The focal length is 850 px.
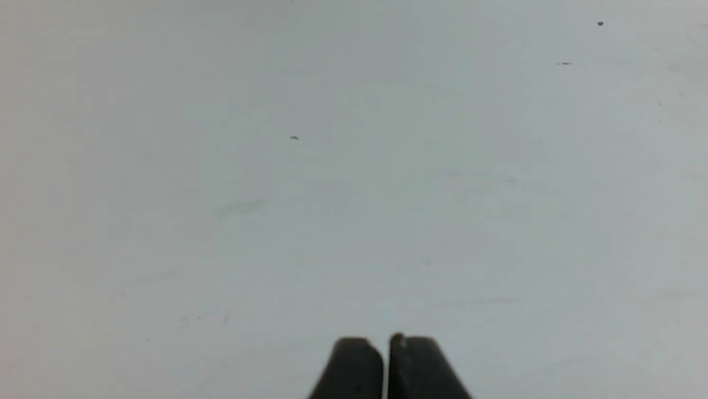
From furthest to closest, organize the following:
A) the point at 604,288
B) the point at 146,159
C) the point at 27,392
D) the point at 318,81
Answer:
the point at 318,81 → the point at 146,159 → the point at 604,288 → the point at 27,392

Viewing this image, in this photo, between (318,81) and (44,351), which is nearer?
(44,351)

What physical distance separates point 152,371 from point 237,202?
86mm

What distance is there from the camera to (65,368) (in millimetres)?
283

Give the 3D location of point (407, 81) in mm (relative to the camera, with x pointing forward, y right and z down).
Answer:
(412, 26, -57)

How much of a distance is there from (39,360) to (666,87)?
0.984 ft

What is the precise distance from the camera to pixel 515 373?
28.1 cm

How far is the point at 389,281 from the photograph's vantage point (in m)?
0.312

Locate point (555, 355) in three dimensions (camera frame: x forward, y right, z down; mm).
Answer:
(286, 67, 52)

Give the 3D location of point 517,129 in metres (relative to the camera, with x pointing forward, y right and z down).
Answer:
(0.382, 0.073, -0.031)

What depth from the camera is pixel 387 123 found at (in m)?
0.385

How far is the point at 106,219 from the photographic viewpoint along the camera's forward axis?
1.106 ft

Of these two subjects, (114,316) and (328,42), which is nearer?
(114,316)

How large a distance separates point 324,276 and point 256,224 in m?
0.039

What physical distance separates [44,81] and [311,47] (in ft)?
0.427

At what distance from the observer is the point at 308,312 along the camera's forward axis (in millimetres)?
301

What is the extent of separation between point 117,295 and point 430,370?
224mm

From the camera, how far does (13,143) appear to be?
0.374 metres

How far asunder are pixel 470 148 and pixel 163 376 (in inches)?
6.54

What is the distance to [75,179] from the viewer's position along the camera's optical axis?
0.355 m

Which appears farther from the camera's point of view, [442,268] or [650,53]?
[650,53]

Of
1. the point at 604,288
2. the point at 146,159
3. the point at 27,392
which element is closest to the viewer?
the point at 27,392

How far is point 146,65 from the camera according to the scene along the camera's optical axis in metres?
0.422
